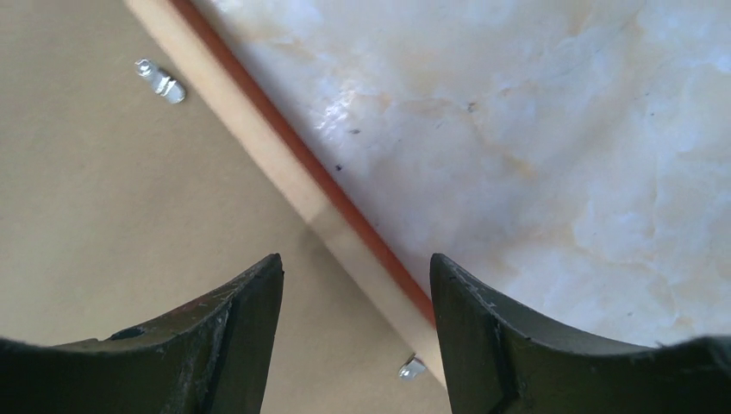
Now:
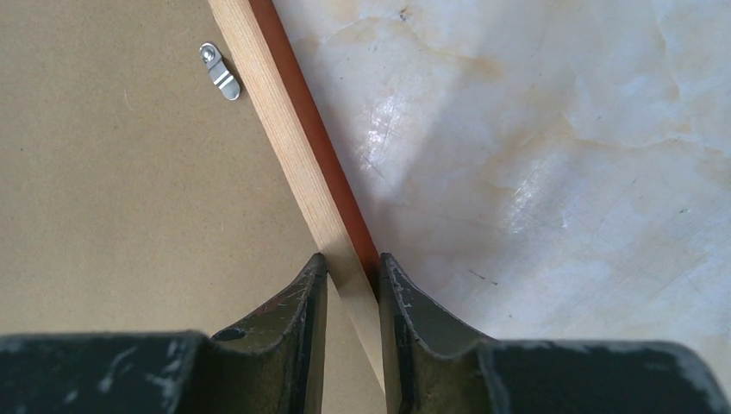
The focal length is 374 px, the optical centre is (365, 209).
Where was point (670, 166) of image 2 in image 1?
[632, 282]
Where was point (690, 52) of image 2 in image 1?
[672, 207]
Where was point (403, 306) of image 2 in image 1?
on the gripper
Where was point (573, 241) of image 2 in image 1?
hidden
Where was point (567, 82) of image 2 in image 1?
[582, 201]
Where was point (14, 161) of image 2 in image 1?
[17, 113]
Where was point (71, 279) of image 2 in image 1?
[53, 246]
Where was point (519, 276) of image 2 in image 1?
hidden
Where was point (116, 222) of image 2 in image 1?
[127, 205]
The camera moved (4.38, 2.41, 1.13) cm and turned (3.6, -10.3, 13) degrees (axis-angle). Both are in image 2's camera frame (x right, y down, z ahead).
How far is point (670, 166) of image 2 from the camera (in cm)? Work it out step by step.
Same point in image 1: (632, 282)
Lens distortion: small
Without the rotation = (632, 282) rotated by (-3.6, 10.3, -13) degrees = (768, 239)
Disparity in x = 768 − 670 = 98 px
Pixels from centre = 768 − 365 = 403 px
Depth = (focal length × move right − pixels from centre × move ahead) ÷ disparity = (374 × 4.38 − 403 × 1.13) ÷ 98 = (1638.12 − 455.39) ÷ 98 = 1182.73 ÷ 98 = 12.1 cm
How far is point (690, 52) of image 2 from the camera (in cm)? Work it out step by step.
Same point in image 1: (672, 207)
Lens distortion: small
Without the rotation = (672, 207) rotated by (-3.6, 10.3, -13) degrees = (795, 142)
Disparity in x = 795 − 690 = 105 px
Pixels from centre = 795 − 365 = 430 px
Depth = (focal length × move right − pixels from centre × move ahead) ÷ disparity = (374 × 4.38 − 430 × 1.13) ÷ 105 = (1638.12 − 485.9) ÷ 105 = 1152.22 ÷ 105 = 11.0 cm
